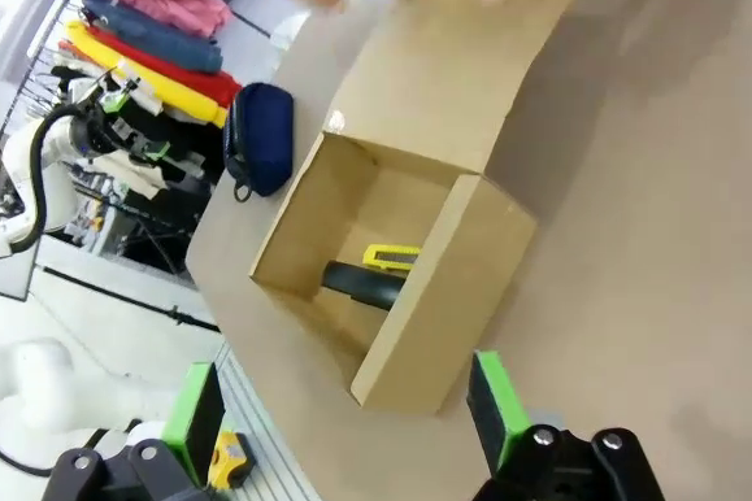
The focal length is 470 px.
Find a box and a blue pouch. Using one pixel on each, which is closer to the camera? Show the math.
Box: pixel (473, 235), depth ≈ 31.6 cm
Blue pouch: pixel (260, 118), depth ≈ 73.2 cm
Comparison: 31.6 < 73.2
Closer to the camera: box
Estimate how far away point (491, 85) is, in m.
0.326
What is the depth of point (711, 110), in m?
0.255
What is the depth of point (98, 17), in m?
1.532
